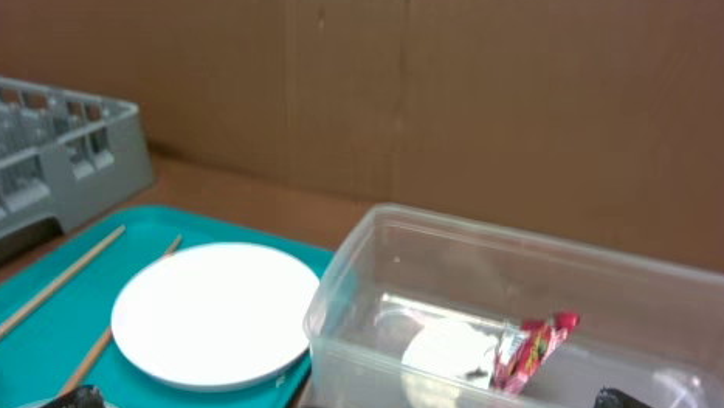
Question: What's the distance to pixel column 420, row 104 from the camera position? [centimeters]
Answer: 59.7

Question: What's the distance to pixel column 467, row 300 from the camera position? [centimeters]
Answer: 46.4

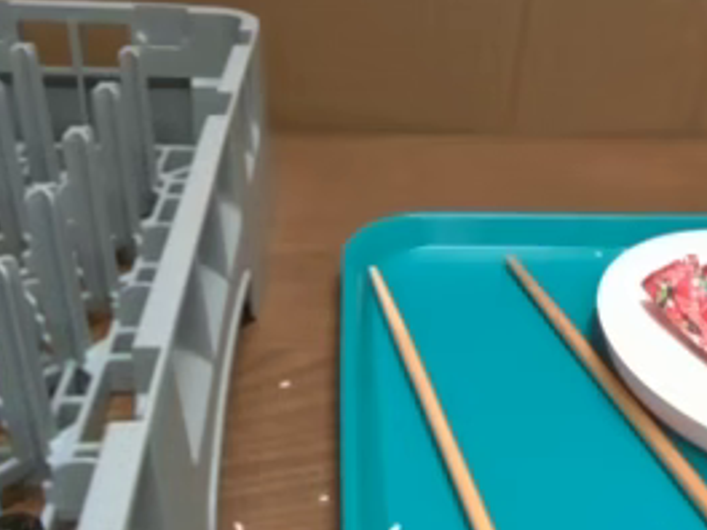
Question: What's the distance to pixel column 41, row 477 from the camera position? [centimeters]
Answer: 32.3

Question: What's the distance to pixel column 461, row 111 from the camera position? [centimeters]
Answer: 61.4

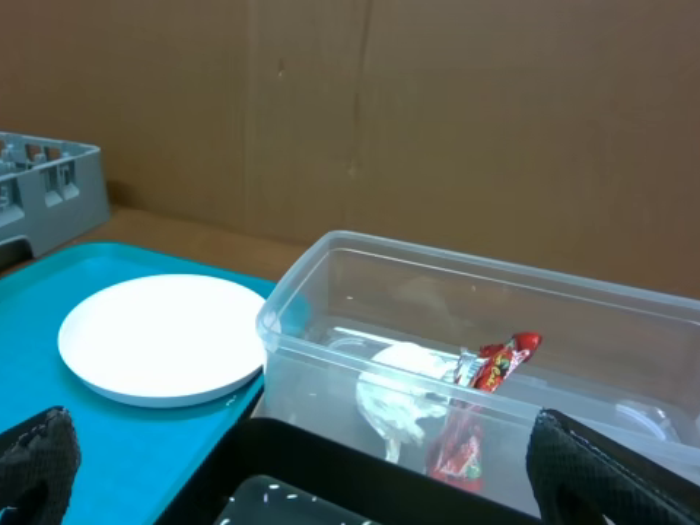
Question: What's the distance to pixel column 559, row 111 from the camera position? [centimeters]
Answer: 52.5

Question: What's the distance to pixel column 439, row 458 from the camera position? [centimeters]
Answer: 29.1

